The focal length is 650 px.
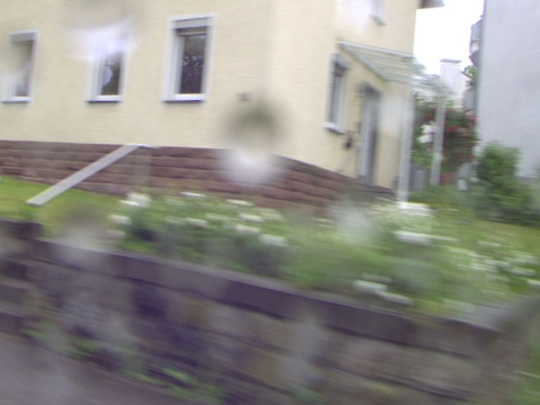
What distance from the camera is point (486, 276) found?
5397mm

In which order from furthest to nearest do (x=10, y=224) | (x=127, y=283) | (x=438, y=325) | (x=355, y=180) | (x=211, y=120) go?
(x=355, y=180) → (x=211, y=120) → (x=10, y=224) → (x=127, y=283) → (x=438, y=325)

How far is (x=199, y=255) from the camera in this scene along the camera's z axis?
4968mm

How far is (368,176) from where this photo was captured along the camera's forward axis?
52.0 feet

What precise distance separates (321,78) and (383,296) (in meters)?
8.95

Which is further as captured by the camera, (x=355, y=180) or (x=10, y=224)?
(x=355, y=180)

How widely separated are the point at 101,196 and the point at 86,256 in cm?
662

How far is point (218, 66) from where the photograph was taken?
1118 centimetres

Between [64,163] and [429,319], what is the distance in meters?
10.2

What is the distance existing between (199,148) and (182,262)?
21.4ft

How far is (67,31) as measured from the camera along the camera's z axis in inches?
507

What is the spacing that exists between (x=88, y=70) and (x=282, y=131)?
425 centimetres

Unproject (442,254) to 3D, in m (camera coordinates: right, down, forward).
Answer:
(1.09, 0.32, 4.29)

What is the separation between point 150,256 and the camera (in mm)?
4950

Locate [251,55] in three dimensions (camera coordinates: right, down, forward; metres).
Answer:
(-0.33, -2.38, 10.89)

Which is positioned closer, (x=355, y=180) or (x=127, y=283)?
(x=127, y=283)

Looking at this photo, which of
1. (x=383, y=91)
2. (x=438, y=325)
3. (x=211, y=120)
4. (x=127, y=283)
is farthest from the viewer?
(x=383, y=91)

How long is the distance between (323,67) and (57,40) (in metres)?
5.49

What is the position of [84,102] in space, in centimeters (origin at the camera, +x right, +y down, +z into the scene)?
(-372, -193, 1254)

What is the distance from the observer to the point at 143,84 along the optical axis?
11.9 meters

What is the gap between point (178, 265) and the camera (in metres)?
4.84

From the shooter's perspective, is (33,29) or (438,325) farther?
(33,29)

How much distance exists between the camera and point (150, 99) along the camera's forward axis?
465 inches
